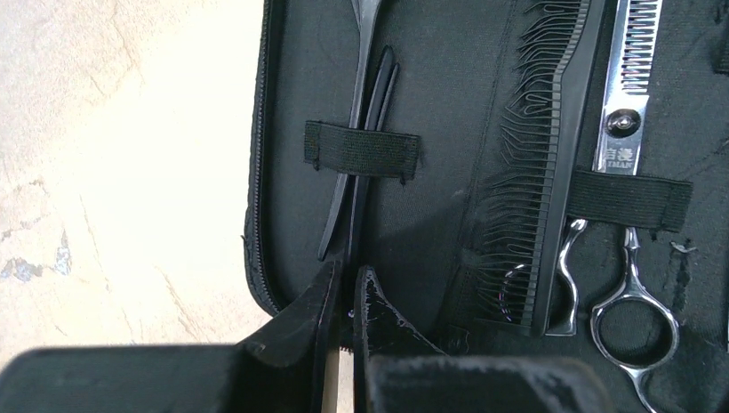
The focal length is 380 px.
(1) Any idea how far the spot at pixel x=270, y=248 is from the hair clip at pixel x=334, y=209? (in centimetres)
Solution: 3.6 centimetres
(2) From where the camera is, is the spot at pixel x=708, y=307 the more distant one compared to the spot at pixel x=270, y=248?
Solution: no
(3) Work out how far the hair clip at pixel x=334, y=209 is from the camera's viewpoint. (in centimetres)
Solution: 14.3 centimetres
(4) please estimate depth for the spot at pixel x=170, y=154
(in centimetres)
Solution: 18.5 centimetres
